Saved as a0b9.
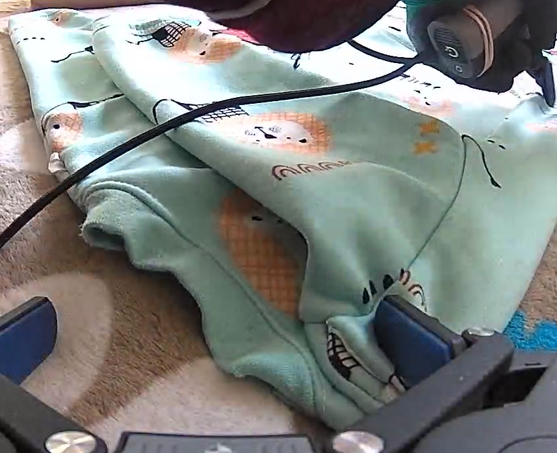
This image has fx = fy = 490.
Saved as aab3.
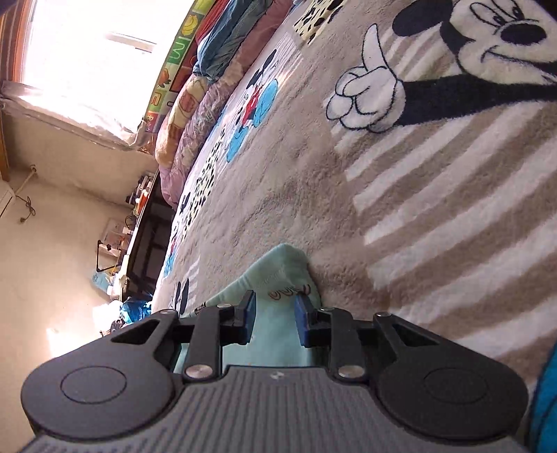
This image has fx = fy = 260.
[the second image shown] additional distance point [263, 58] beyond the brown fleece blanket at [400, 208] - 500 millimetres.
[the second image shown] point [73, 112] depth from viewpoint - 1235 millimetres.
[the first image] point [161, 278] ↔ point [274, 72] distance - 176 millimetres.
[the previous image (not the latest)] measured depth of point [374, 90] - 329 millimetres.
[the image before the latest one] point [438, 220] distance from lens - 202 millimetres.
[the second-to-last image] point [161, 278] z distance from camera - 174 millimetres.
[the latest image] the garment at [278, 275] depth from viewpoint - 140 millimetres.
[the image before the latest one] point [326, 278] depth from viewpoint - 154 millimetres.
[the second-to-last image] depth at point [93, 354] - 144 millimetres.
